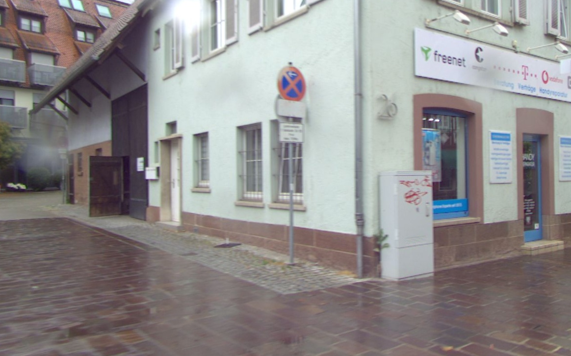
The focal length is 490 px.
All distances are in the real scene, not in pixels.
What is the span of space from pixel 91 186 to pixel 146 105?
353 centimetres

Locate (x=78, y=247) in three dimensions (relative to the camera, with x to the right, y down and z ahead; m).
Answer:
(-4.09, 1.31, 9.67)

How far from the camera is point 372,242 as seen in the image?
6866 millimetres

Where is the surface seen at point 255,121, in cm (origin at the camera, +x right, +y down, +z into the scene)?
(-57, -105, 940)

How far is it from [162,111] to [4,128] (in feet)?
64.7

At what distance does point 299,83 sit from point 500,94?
3657mm

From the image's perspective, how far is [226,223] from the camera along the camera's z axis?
34.1 ft

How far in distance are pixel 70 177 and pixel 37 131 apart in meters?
11.6

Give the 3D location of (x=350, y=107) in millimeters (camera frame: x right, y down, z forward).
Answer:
(974, -1001, 7213)

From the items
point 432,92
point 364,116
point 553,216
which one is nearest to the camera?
point 364,116

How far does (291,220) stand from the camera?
8432 millimetres

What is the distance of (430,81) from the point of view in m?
7.49

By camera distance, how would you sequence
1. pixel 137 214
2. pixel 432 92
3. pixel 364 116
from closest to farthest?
pixel 364 116 → pixel 432 92 → pixel 137 214

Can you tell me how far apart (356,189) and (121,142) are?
11730 mm

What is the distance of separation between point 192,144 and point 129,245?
308 centimetres

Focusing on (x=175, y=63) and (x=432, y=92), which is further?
(x=175, y=63)

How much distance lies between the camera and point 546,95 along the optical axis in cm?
946

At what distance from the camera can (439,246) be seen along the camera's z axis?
24.9 feet

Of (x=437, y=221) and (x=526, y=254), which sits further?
(x=526, y=254)

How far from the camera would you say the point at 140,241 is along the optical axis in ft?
33.8

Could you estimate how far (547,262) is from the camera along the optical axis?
963 cm

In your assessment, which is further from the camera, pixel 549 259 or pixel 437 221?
pixel 549 259

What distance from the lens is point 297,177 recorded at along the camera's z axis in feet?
28.0
